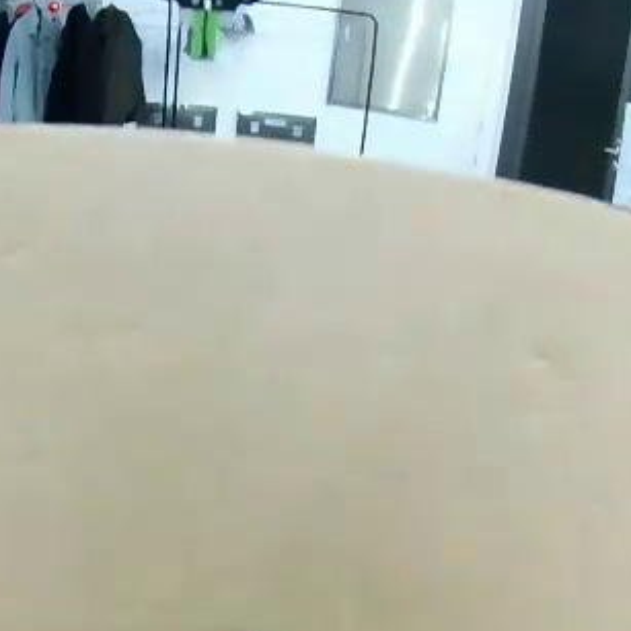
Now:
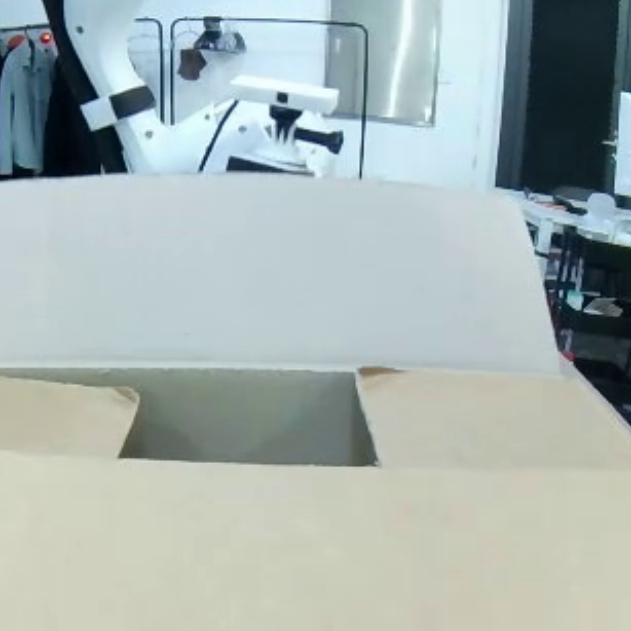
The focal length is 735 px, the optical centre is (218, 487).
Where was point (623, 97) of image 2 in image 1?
[628, 107]
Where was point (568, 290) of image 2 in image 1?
hidden
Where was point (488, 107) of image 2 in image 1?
[492, 106]
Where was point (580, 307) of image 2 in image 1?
hidden
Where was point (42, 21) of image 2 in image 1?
out of view
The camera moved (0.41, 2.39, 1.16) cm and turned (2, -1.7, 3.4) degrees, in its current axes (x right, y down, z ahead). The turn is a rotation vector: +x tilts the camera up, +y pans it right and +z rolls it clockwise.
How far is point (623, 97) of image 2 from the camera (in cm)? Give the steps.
In image 1: (628, 107)
Lens distortion: too large to triangulate
Depth by eye ~ 216.9 cm
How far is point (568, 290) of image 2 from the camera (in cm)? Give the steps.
In image 1: hidden, so can't triangulate
Depth by eye ~ 246.0 cm
